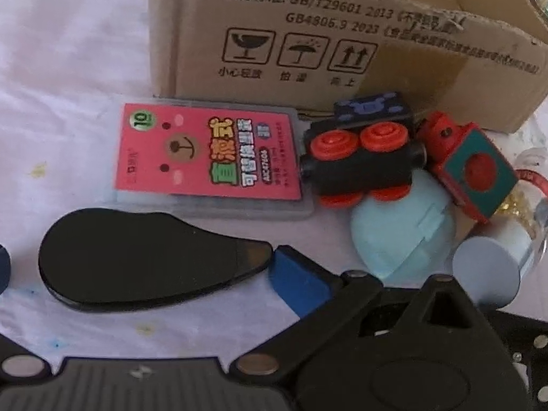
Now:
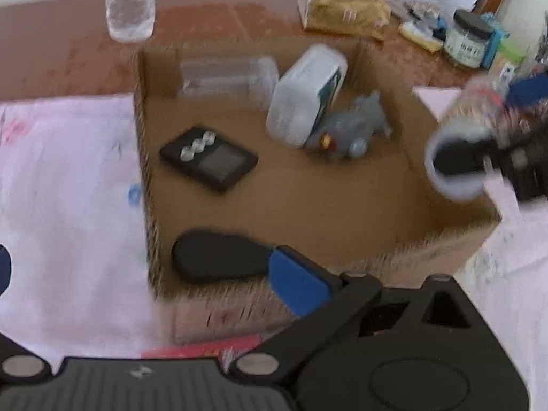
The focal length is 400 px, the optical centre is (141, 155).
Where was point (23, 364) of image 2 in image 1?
on the gripper
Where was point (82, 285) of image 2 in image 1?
[69, 34]
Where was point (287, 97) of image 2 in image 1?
out of view
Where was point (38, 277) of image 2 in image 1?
[18, 26]
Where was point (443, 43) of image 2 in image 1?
out of view
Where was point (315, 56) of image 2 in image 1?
out of view
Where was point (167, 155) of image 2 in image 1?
out of view
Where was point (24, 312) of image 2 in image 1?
out of view
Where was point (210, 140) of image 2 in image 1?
out of view
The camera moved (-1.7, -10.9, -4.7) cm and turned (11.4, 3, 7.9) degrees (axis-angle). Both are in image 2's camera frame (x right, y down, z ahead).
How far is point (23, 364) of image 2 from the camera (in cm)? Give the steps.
Match in image 1: it moves with the camera, so can't triangulate
Estimated depth ≈ 6.0 cm
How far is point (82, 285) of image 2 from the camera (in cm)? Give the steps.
Match in image 1: (69, 34)
Lens distortion: too large to triangulate
Estimated depth ≈ 26.9 cm
